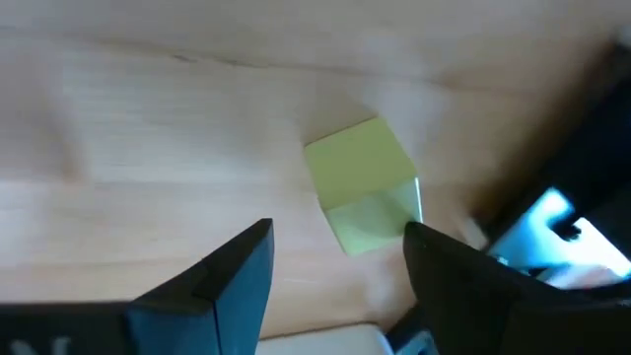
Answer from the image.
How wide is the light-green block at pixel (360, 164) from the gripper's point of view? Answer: 1.2 in
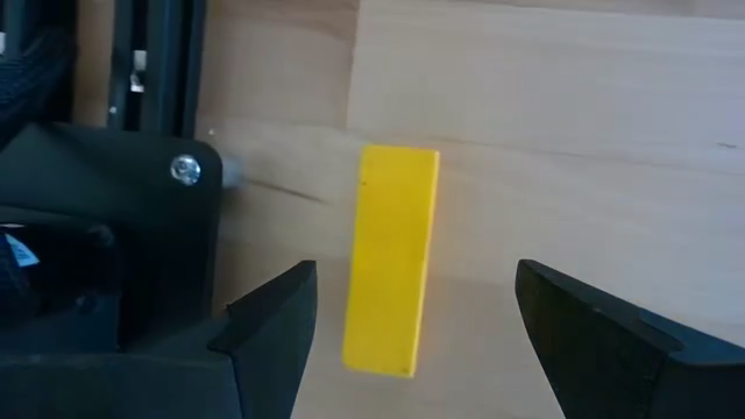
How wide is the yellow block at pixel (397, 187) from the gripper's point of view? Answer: 1.0 in
